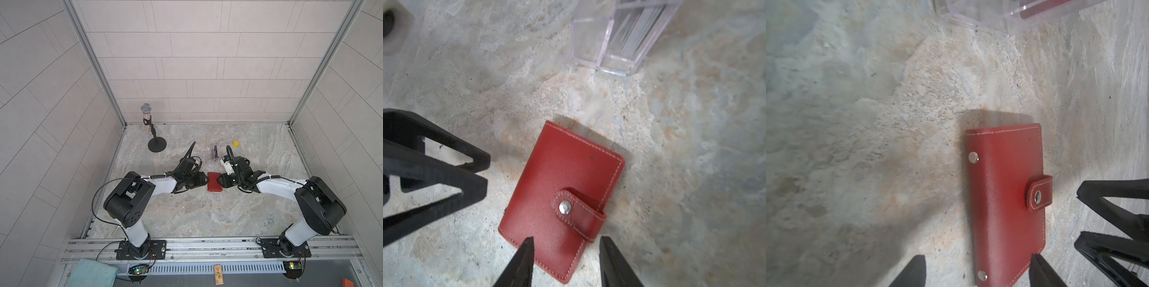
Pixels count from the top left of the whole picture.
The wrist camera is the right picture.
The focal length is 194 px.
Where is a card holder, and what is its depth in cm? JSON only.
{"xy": [1005, 197], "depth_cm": 12.8}
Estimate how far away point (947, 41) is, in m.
0.11
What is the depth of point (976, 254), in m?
0.13
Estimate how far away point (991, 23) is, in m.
0.14
